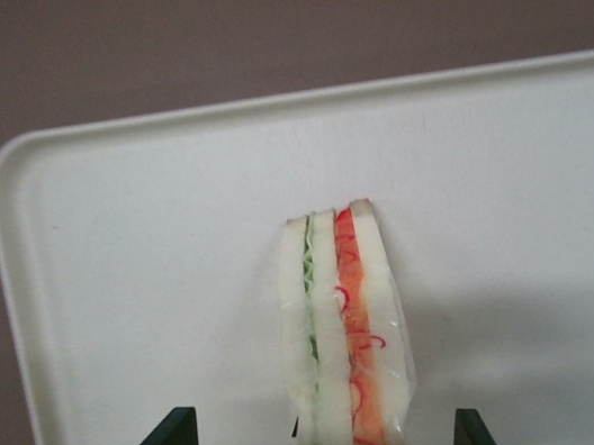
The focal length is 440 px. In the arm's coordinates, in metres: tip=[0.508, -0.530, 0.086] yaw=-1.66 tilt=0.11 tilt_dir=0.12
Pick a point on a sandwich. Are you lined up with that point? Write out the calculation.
Sandwich: at (342, 360)
Spot straight below the gripper: (329, 415)
Gap right in the image: about 0.005 m
Gap up in the image: about 0.019 m
Image right, in the arm's axes = (cos(yaw), sin(yaw)) = (cos(-1.66), sin(-1.66)) = (-0.089, -0.996)
Image up, in the arm's axes = (-sin(yaw), cos(yaw)) = (0.996, -0.089)
Move = gap right * image right + gap up * image up = 0.005 * (-0.089, -0.996) + 0.019 * (0.996, -0.089) = (0.018, -0.007) m
New position = tip + move = (0.508, -0.530) + (0.018, -0.007) = (0.526, -0.537) m
Distance to move = sqrt(0.018^2 + (-0.007)^2) = 0.019 m
Lined up (within 0.02 m)? 0.019 < 0.02, so yes
